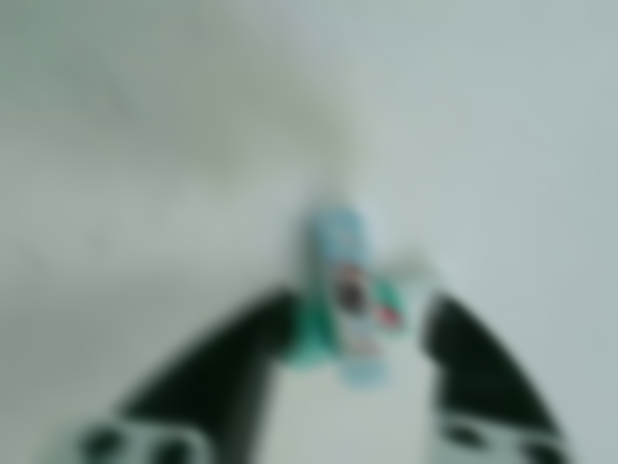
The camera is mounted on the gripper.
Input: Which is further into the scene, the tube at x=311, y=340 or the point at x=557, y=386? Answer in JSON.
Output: {"estimate": "point at x=557, y=386"}
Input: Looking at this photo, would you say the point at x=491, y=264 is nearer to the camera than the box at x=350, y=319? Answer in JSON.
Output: {"estimate": false}
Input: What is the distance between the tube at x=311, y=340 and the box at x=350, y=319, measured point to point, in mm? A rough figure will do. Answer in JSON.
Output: {"estimate_mm": 20}
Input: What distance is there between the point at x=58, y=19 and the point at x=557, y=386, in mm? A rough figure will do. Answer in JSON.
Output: {"estimate_mm": 279}
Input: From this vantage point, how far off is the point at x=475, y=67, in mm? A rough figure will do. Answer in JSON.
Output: {"estimate_mm": 178}
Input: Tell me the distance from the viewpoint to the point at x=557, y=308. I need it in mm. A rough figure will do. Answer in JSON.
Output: {"estimate_mm": 220}
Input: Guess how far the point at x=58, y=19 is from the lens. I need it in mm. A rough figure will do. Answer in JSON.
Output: {"estimate_mm": 147}
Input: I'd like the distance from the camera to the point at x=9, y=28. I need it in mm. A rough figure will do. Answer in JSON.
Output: {"estimate_mm": 145}
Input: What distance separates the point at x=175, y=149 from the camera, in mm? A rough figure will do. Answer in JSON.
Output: {"estimate_mm": 165}
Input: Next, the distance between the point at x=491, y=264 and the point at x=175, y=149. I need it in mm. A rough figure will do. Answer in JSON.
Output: {"estimate_mm": 148}
